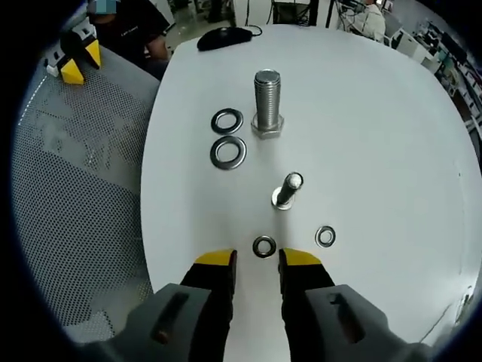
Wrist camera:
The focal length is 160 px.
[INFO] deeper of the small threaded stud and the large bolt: The large bolt.
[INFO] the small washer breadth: 2 centimeters.
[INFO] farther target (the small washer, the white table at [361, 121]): The white table.
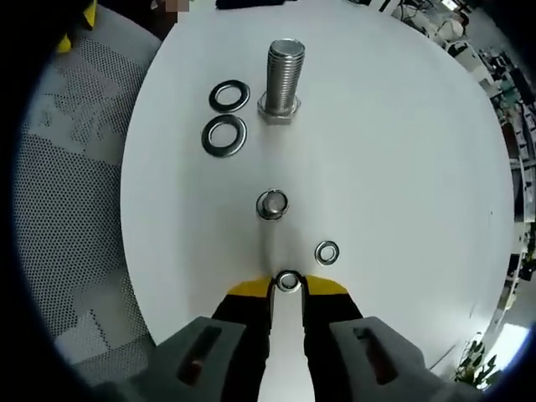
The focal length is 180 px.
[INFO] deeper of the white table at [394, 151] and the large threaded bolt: The white table.
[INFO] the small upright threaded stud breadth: 2 centimeters.
